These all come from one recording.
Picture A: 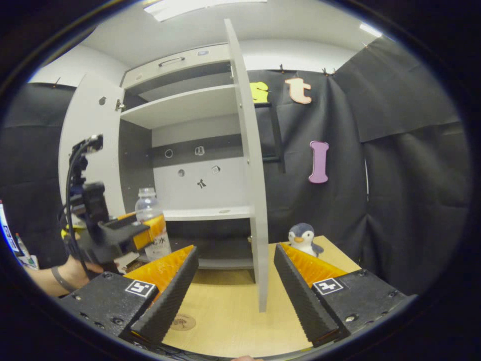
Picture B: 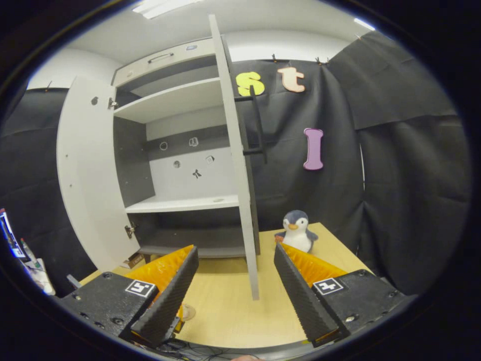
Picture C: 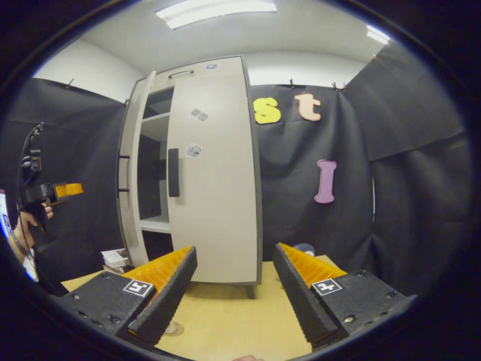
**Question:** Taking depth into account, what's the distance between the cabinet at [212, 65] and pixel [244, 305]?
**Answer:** 1026 millimetres

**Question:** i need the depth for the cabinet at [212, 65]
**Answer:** 472 millimetres

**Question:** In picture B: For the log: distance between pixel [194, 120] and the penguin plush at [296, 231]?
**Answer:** 718 millimetres

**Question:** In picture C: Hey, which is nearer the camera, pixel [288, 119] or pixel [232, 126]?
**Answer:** pixel [232, 126]

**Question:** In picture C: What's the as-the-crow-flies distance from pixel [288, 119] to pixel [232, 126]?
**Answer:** 646 millimetres

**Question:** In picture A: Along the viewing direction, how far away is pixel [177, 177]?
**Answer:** 752 millimetres

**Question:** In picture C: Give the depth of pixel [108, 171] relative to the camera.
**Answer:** 858 millimetres

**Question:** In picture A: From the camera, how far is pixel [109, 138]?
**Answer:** 419 millimetres

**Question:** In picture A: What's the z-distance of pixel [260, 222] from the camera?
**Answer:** 201 millimetres

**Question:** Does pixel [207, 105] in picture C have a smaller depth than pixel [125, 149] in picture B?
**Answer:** yes

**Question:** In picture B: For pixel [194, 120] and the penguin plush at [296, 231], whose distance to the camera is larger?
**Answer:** pixel [194, 120]

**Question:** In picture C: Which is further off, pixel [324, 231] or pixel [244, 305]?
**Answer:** pixel [324, 231]

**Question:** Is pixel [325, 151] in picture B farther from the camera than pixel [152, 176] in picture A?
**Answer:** yes

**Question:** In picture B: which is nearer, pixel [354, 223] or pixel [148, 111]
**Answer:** pixel [148, 111]

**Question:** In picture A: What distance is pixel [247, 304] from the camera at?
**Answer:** 355 millimetres

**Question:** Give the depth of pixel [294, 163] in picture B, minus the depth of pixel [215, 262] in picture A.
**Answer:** 433 millimetres

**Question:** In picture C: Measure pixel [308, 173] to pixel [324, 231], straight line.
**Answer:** 423 millimetres

